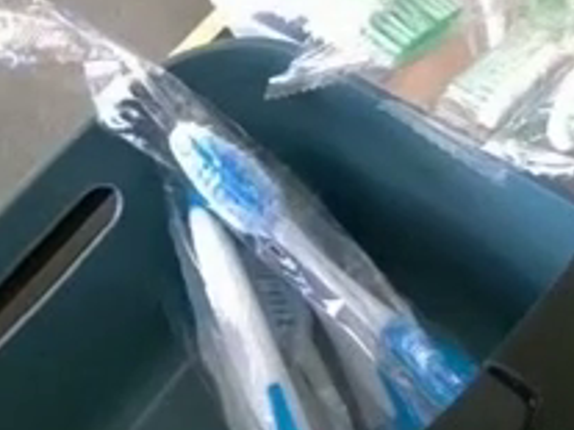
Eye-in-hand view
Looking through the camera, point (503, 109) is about 18.7 centimetres away.
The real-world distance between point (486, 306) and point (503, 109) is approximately 7.1 centimetres.
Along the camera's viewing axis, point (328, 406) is 21.8 centimetres out.
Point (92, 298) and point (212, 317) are 3.2 centimetres apart.
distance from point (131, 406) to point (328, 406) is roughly 7.1 centimetres
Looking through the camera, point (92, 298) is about 24.3 centimetres away.
